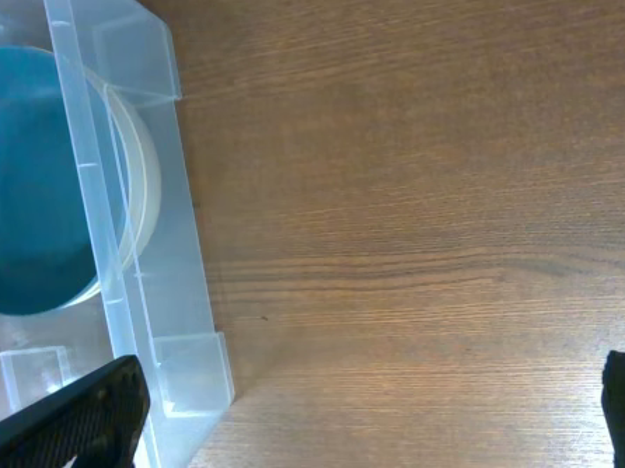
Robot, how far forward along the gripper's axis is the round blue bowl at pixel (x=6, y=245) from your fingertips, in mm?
Roughly 272 mm.

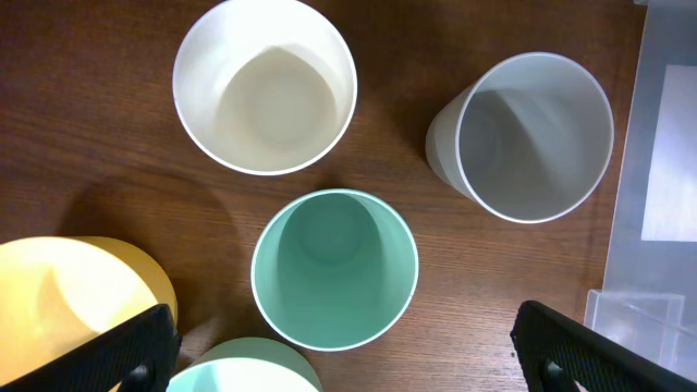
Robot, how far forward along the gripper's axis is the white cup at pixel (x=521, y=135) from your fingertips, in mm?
Roughly 149 mm.

